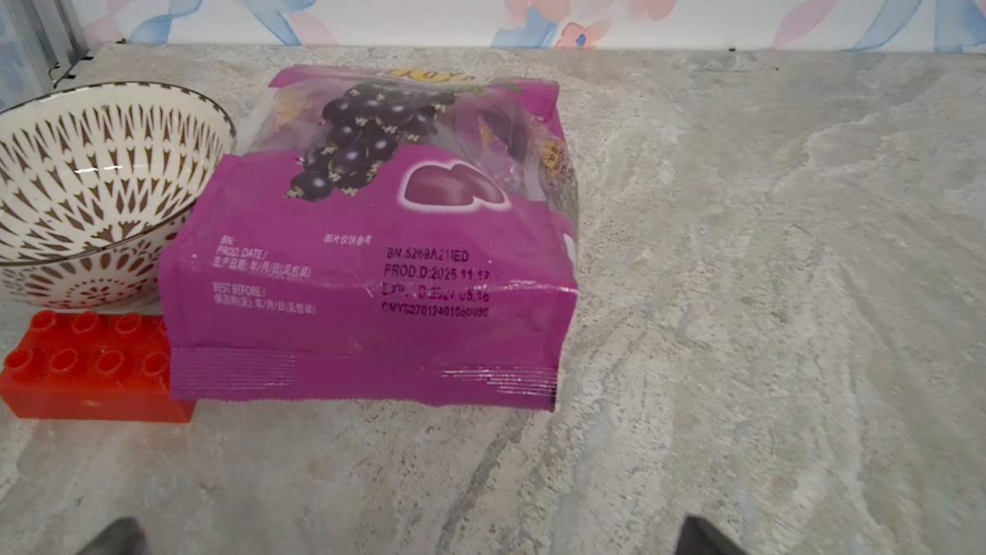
Operator: Is the purple snack packet sitting left or right of the fingertips? Tell me briefly.
Robot: Easy: left.
Operator: how far is the red building brick away from the gripper tips
Tell me briefly.
Robot: Roughly 15.1 centimetres.
Operator: In a straight line, how far is the patterned bowl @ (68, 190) from the fingertips? Tell me briefly.
Robot: Something like 23.2 centimetres.
Operator: how far ahead of the gripper tips is the purple snack packet along its axis
Tell me briefly.
Robot: About 8.4 centimetres, forward only.
